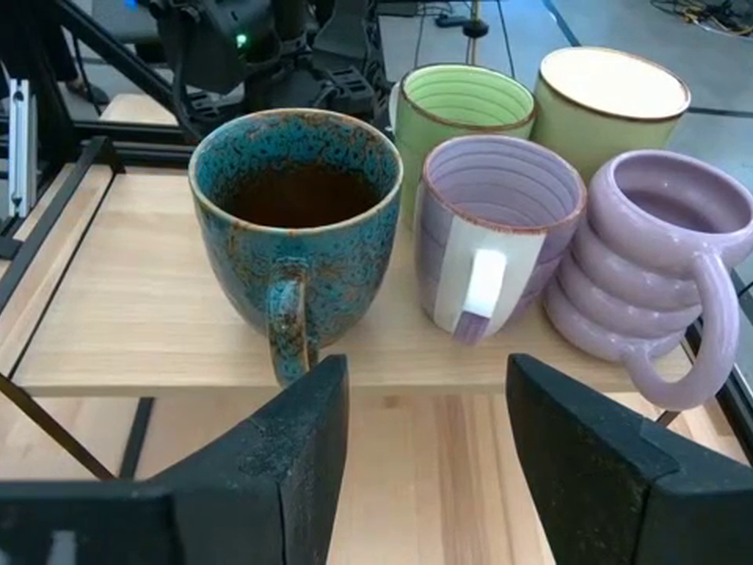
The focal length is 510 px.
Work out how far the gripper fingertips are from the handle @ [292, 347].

102 mm.

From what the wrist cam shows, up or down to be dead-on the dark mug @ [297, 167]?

Up.

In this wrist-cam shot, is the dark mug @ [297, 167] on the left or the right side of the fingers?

Left.

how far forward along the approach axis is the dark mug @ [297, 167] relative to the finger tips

186 mm.

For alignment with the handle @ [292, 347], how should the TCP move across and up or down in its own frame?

Left by 49 mm; down by 37 mm.

